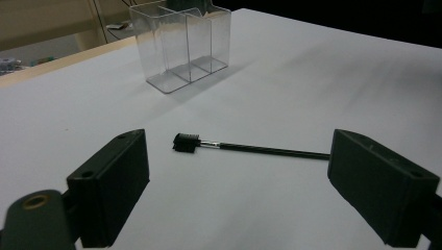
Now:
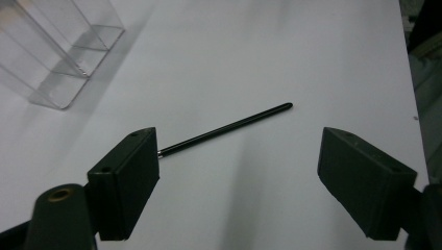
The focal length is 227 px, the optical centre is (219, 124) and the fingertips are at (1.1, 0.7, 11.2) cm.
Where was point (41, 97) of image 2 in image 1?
[154, 80]
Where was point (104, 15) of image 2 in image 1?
[220, 52]
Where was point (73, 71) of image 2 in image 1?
[183, 74]
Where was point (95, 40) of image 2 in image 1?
[207, 63]
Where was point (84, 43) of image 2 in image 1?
[197, 63]
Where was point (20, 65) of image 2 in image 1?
[152, 59]
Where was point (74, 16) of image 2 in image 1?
[206, 43]
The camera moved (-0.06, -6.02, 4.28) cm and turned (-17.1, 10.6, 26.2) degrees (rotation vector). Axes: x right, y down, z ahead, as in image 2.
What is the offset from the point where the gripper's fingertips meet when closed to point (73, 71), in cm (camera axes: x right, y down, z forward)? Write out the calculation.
Same point in image 1: (183, 74)
Lens distortion: small
Without the rotation = (183, 74) rotated by (17.1, -10.6, -26.2) degrees = (94, 29)
Shift in y = 29 - 71 = -42 px
Pixels from centre = 29 - 124 = -95 px
Depth = (focal length · move down - pixels from centre · move ahead) / shift = (227 · (-6.02) - (-95) · 4.28) / (-42) = (-1366.54 - (-406.6)) / (-42) = -959.94 / (-42) = 22.9 cm
Right of the camera ≈ -15.0 cm
Down from the camera ≈ -5.5 cm
Offset = (right, down, depth) - fingertips = (-15.0, -5.5, 22.9) - (1.1, 0.7, 11.2) = (-16.1, -6.2, 11.7) cm
Would the fingertips close on that exact spot? no
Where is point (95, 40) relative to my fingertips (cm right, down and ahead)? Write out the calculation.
Same point in image 1: (207, 63)
Lens distortion: small
Without the rotation = (207, 63) rotated by (17.1, -10.6, -26.2) degrees = (113, 4)
Shift in y = 4 - 40 = -36 px
Pixels from centre = 4 - 124 = -120 px
Depth = (focal length · move down - pixels from centre · move ahead) / shift = (227 · (-6.02) - (-120) · 4.28) / (-36) = (-1366.54 - (-513.6)) / (-36) = -852.94 / (-36) = 23.7 cm
Right of the camera ≈ -13.1 cm
Down from the camera ≈ -9.0 cm
Offset = (right, down, depth) - fingertips = (-13.1, -9.0, 23.7) - (1.1, 0.7, 11.2) = (-14.2, -9.7, 12.5) cm
Would the fingertips close on that exact spot? no
